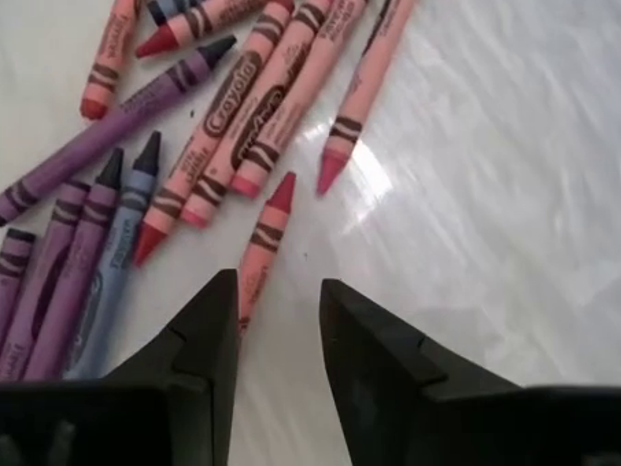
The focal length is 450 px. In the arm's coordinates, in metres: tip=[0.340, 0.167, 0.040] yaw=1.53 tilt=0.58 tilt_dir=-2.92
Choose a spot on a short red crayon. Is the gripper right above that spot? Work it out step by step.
Short red crayon: at (265, 240)
Going straight down, the gripper lands at: (293, 298)
Error right in the image ≈ -0.008 m
Error up in the image ≈ 0.016 m
Image right, in the arm's axes = (cos(yaw), sin(yaw)) = (cos(1.53), sin(1.53)) = (0.041, 0.999)
Image up, in the arm's axes = (-sin(yaw), cos(yaw)) = (-0.999, 0.041)
Move = error right · image right + error up · image up = -0.008 · (0.041, 0.999) + 0.016 · (-0.999, 0.041) = (-0.016, -0.007) m
New position = tip + move = (0.340, 0.167) + (-0.016, -0.007) = (0.324, 0.160) m
Length of the move = √((-0.016)² + (-0.007)²) = 0.017 m
Lined up (within 0.02 m)? 0.017 < 0.02, so yes
